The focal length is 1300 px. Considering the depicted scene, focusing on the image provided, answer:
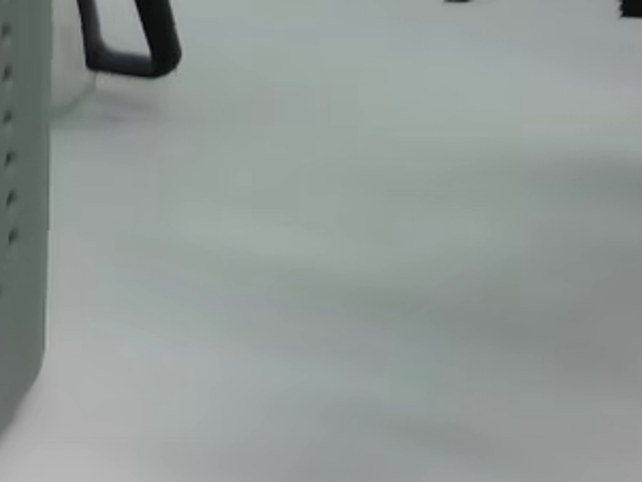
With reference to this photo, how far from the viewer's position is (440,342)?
393mm

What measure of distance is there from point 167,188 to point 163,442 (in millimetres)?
163

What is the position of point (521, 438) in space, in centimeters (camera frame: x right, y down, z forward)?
(5.3, 5.2, 35.1)

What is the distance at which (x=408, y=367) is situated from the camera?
37.8 centimetres

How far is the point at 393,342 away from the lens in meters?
0.391

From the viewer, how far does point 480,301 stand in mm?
418

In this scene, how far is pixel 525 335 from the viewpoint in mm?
400

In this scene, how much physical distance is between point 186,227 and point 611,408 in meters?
0.161

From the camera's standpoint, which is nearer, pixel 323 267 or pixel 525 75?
pixel 323 267

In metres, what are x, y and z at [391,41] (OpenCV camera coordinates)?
(0.036, -0.102, 0.666)

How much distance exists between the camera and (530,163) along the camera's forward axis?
528mm

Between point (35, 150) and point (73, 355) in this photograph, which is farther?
point (73, 355)

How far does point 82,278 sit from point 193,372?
2.63 inches

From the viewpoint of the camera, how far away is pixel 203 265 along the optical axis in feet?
1.401

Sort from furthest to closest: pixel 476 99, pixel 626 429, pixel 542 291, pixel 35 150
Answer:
pixel 476 99
pixel 542 291
pixel 626 429
pixel 35 150

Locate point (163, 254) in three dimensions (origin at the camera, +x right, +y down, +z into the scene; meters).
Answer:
(-0.053, 0.005, 0.431)

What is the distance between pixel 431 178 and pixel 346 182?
3.5cm

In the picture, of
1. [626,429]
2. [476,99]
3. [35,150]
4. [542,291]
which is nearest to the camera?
[35,150]

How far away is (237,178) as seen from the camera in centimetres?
49.5

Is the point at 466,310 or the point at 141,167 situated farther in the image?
the point at 141,167

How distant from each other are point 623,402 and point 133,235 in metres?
0.171

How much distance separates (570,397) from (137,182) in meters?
0.191

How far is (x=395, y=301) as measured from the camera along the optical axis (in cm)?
41.3
